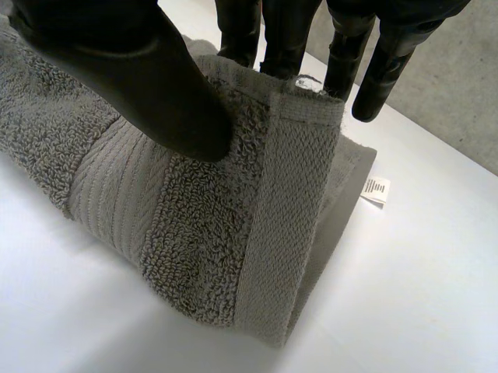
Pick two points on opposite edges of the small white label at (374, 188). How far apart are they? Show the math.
True size ~ 2.7 cm
Endpoints: (364, 184), (388, 194)
Size in pixels = sqrt((388 - 364)**2 + (194 - 184)**2) = 26 px
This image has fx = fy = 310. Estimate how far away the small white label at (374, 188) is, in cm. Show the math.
Depth = focal length * true size / size in pixels = 310 * 2.7 / 26 = 32.2 cm
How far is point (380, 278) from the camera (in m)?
0.221
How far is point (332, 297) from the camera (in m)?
0.195
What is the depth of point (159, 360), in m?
0.135
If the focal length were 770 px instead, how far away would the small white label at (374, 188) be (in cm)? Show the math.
Depth = focal length * true size / size in pixels = 770 * 2.7 / 26 = 80.0 cm
